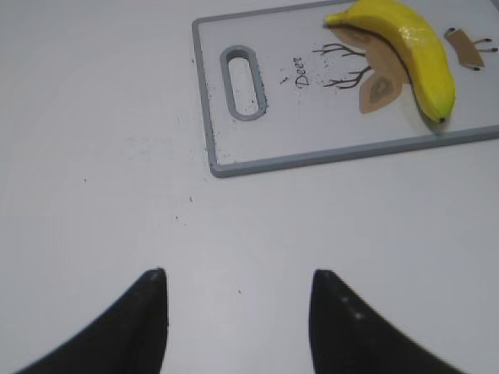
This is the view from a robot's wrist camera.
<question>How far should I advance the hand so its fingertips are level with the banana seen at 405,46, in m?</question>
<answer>0.346 m.</answer>
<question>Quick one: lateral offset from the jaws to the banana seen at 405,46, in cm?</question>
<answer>Maybe 17.2 cm to the right.</answer>
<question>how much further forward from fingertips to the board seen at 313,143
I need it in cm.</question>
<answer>Roughly 29.4 cm ahead of the tips.</answer>
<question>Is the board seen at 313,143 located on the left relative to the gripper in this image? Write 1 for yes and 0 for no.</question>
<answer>0</answer>
